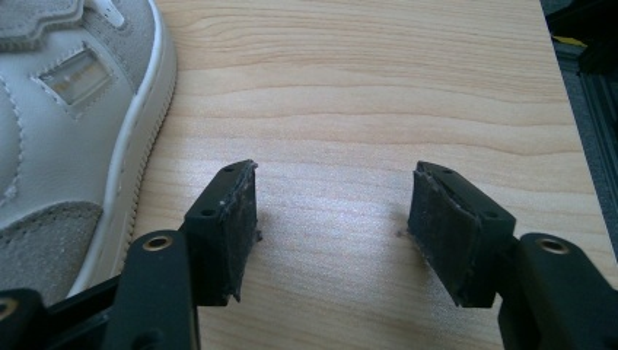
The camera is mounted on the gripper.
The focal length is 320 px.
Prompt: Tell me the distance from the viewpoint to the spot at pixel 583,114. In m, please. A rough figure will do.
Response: 0.97

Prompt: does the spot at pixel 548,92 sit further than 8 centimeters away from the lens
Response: Yep

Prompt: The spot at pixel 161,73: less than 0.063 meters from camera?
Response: Nope

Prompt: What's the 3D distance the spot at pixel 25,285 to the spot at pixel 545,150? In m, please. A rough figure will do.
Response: 0.17

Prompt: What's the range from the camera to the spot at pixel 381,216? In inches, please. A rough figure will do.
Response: 4

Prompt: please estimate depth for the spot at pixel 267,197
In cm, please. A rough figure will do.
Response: 11

